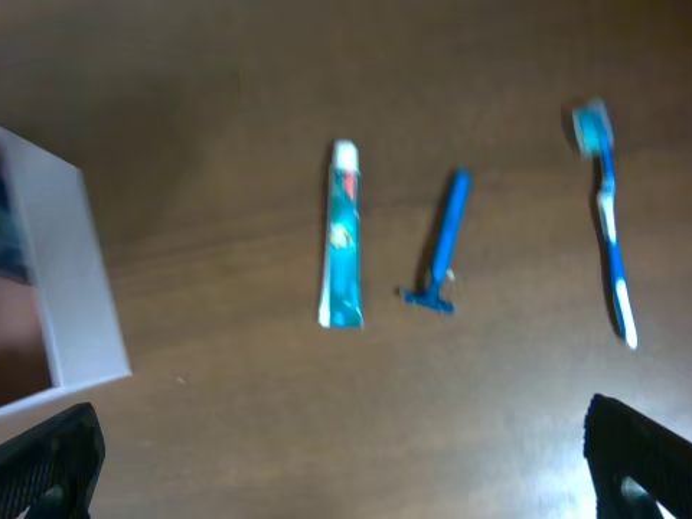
**Question:** what is distance of the spot at 623,59 to the camera
A. 40.0 cm B. 20.8 cm C. 147.8 cm D. 76.9 cm
**Answer:** A

**Question:** From the camera, how far is the spot at 170,154?
A. 19.6 cm B. 40.6 cm
**Answer:** B

**Question:** What's the distance to the spot at 189,307 from the camera position?
A. 59.6 cm B. 91.8 cm C. 25.1 cm D. 38.7 cm
**Answer:** D

